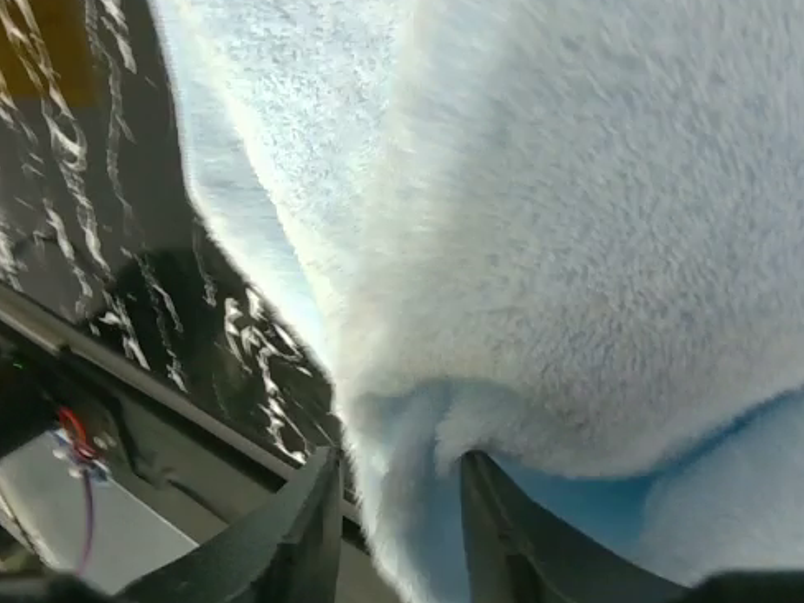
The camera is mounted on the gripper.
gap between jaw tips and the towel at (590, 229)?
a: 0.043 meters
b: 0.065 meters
b
